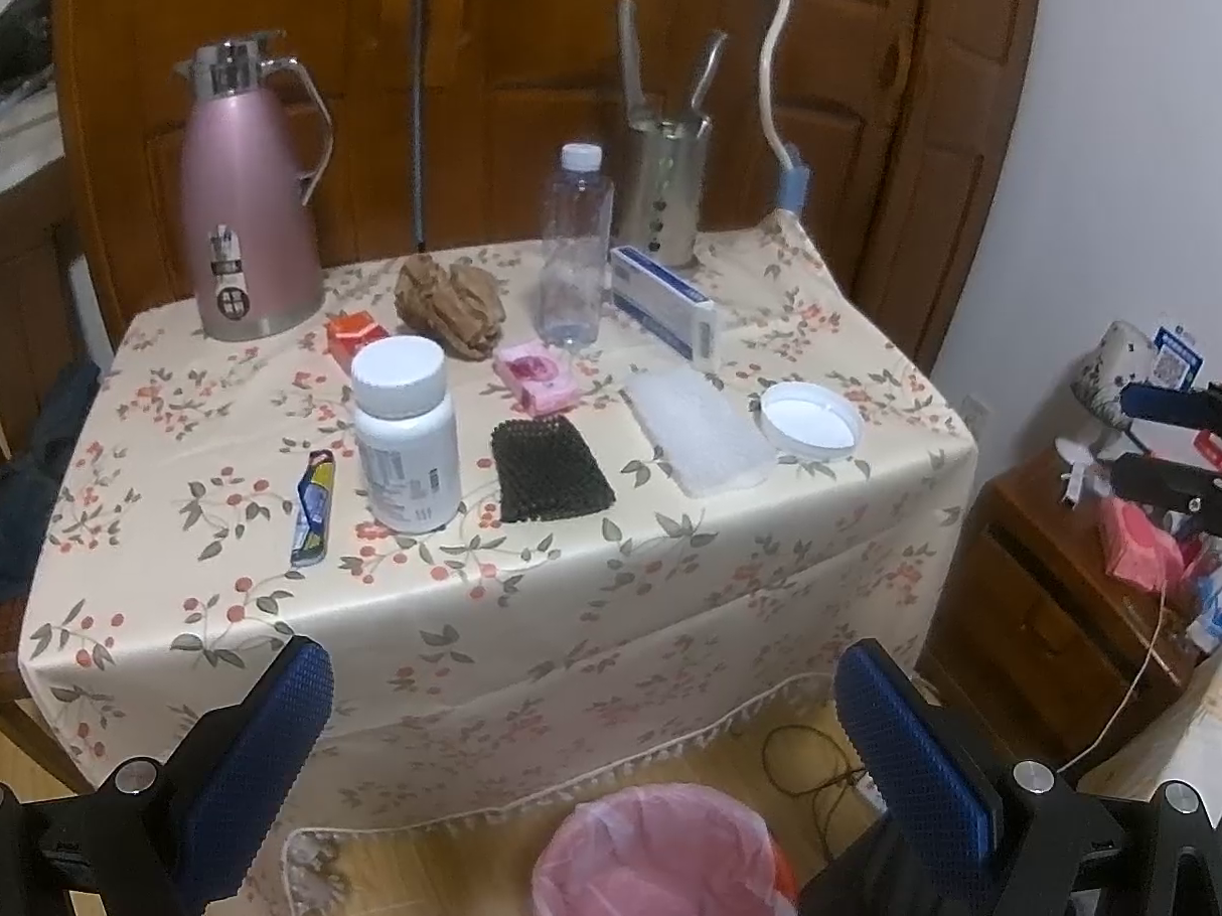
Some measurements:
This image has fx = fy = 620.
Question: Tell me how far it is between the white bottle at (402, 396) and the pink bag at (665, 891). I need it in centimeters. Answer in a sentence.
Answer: That's roughly 85.8 cm.

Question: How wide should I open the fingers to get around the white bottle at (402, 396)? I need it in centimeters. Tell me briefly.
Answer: Close to 5.6 cm.

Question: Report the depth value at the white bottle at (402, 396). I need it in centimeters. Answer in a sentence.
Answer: It's roughly 30.7 cm from the lens.

